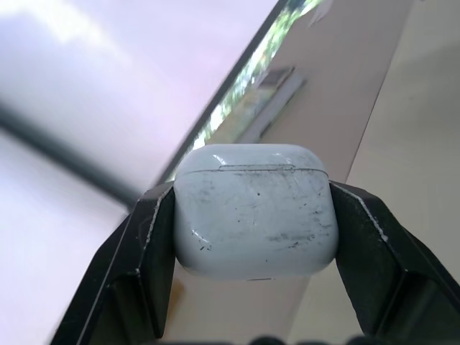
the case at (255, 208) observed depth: 8.2 centimeters.
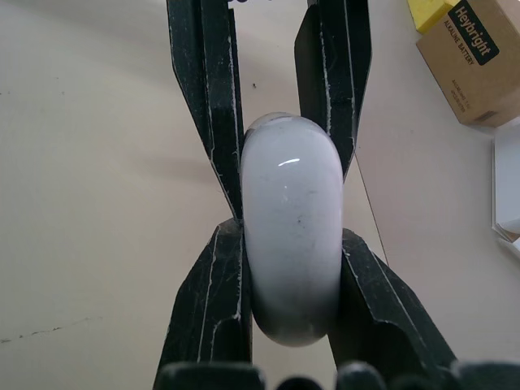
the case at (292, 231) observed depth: 6.3 centimeters.
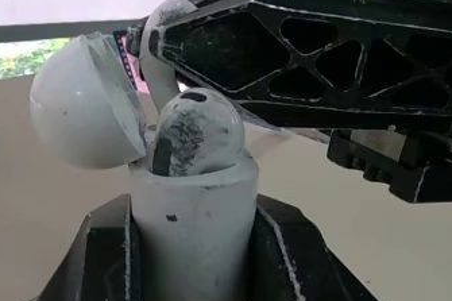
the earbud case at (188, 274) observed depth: 8.0 centimeters.
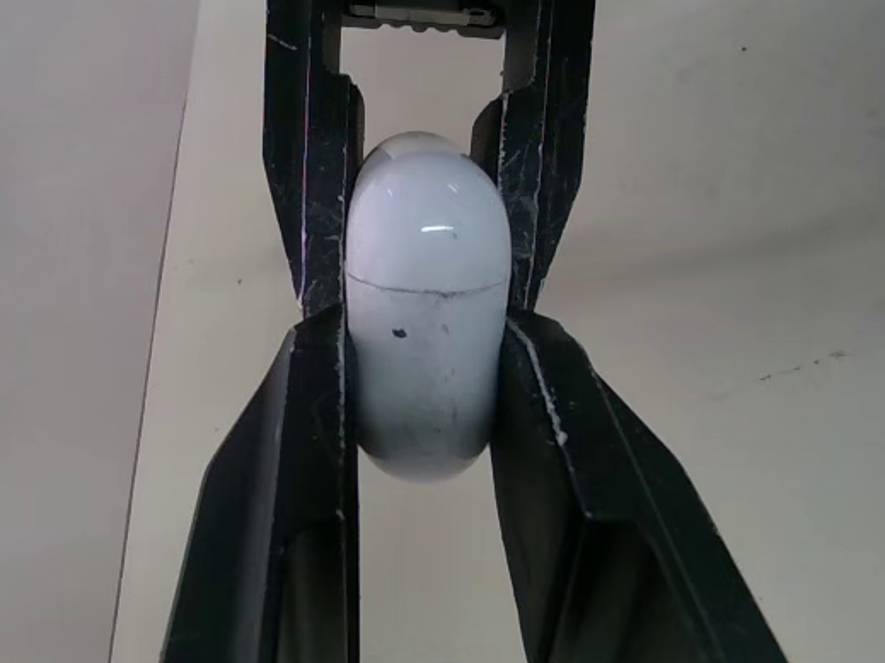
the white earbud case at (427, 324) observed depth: 7.6 centimeters.
